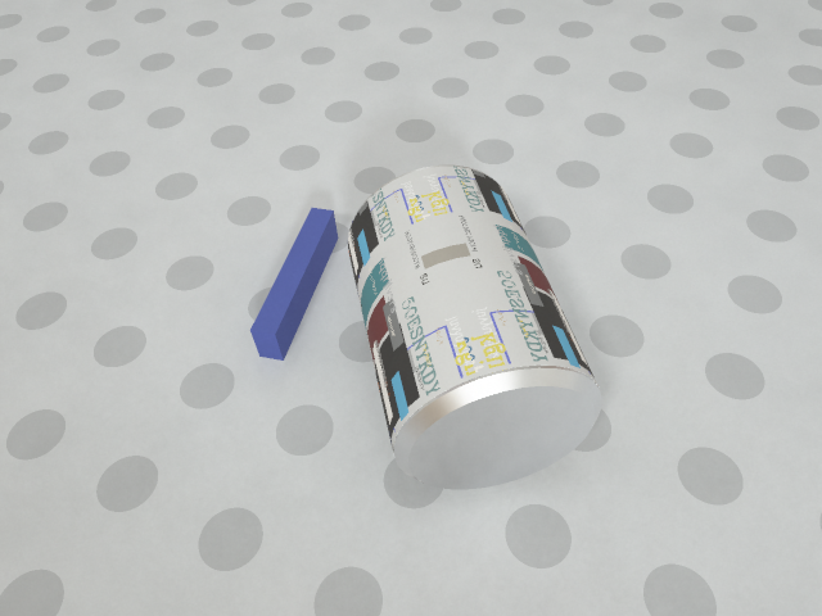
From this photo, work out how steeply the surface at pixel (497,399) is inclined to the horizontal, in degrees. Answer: 89
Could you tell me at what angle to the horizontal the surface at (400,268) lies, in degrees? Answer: 36
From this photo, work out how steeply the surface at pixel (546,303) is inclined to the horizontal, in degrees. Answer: 43
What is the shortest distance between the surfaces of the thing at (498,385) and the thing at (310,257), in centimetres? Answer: 2.5
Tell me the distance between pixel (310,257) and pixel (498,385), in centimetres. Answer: 14.2
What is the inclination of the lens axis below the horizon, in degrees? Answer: 50
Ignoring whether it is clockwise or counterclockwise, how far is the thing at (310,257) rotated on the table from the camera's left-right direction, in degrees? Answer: 76
